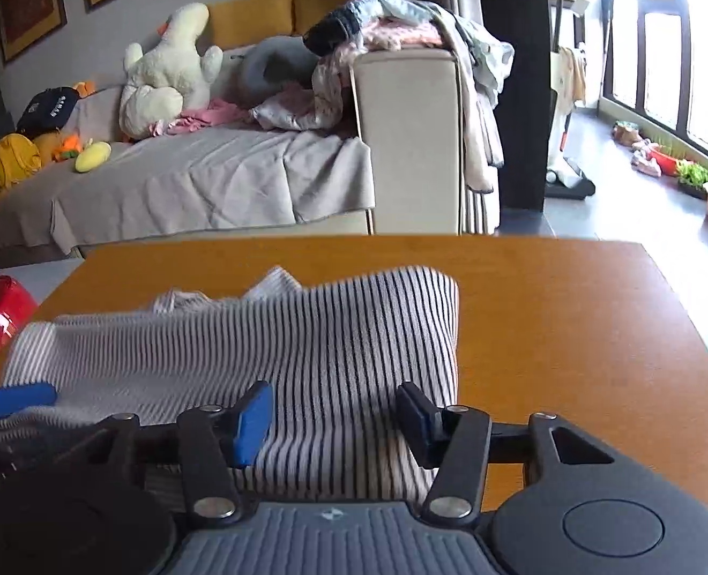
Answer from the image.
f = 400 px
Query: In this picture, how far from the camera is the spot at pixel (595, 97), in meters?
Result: 3.074 m
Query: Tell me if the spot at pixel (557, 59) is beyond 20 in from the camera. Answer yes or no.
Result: yes
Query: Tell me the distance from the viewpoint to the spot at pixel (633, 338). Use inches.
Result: 8.5 in
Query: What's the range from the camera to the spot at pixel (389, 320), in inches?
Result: 6.4 in
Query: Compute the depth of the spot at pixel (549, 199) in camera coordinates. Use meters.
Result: 1.575 m
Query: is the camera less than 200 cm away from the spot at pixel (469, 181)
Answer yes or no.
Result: yes
